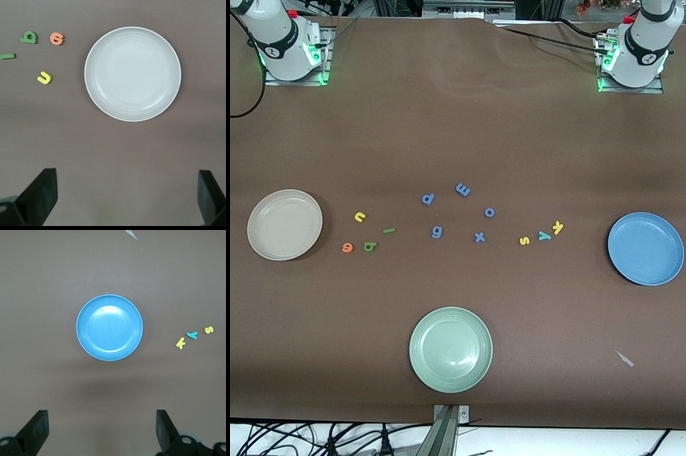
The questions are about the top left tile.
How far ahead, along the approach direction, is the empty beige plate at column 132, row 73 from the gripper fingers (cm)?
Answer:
36.0cm.
